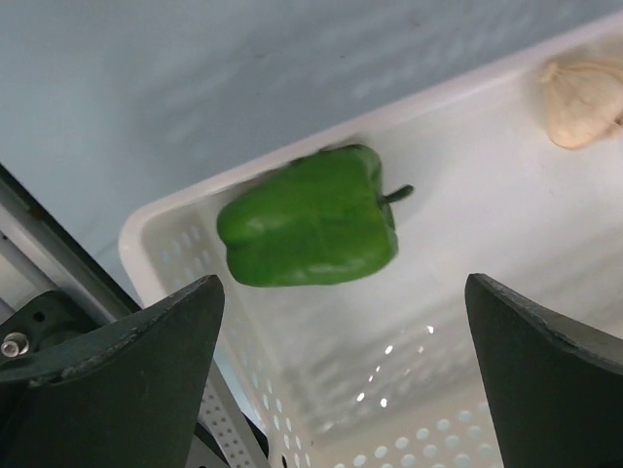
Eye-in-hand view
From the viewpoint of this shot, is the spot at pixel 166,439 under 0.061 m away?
no
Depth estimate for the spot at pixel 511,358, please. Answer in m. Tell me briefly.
About 0.11 m from the camera.
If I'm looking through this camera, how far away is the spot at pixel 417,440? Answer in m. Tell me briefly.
Around 0.27 m.
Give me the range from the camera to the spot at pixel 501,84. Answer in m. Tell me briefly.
It's about 0.24 m away.
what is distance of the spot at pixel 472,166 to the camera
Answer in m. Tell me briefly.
Maybe 0.25 m.
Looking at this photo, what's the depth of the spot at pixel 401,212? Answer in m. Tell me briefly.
The spot at pixel 401,212 sits about 0.26 m away.
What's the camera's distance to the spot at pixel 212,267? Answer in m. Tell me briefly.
I'd estimate 0.24 m.
